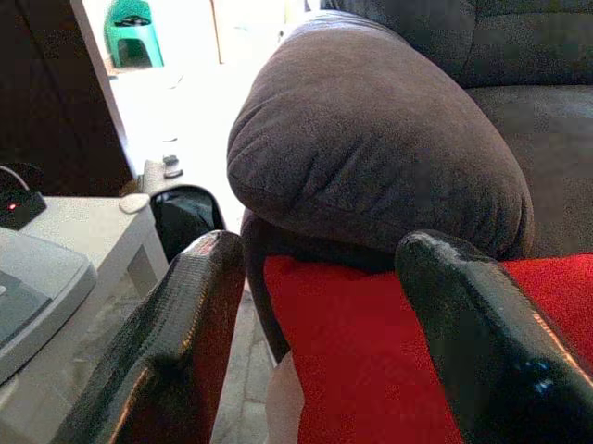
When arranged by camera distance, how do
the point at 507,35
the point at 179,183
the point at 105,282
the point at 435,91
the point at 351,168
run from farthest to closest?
1. the point at 179,183
2. the point at 507,35
3. the point at 105,282
4. the point at 435,91
5. the point at 351,168

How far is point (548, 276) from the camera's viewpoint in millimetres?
275

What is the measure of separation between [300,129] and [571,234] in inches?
11.67

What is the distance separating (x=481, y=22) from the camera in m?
0.675

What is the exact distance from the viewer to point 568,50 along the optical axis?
0.692 meters

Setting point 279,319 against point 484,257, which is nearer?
point 484,257

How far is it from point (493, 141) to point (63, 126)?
41.97 inches

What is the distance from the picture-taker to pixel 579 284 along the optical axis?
270 mm

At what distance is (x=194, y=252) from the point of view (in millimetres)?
84

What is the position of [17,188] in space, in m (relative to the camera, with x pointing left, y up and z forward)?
(0.467, 0.053, 0.609)

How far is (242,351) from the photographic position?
0.809 meters

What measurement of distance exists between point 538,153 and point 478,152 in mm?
256

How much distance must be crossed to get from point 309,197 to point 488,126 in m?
0.174

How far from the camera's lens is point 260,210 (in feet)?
0.950

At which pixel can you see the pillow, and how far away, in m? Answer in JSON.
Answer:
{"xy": [372, 351], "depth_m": 0.270}

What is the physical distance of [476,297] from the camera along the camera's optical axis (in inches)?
2.65

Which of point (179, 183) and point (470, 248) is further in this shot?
point (179, 183)

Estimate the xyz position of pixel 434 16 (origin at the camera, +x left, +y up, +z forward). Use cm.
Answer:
(-23.8, 36.8, 66.8)
